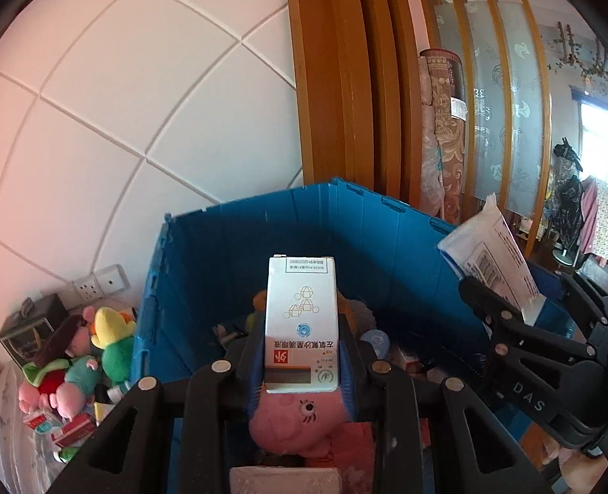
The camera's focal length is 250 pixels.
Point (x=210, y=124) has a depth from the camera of 54.8cm.
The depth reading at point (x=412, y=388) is 6.2cm.
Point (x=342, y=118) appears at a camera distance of 62.6cm.
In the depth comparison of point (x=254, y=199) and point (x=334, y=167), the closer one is point (x=254, y=199).
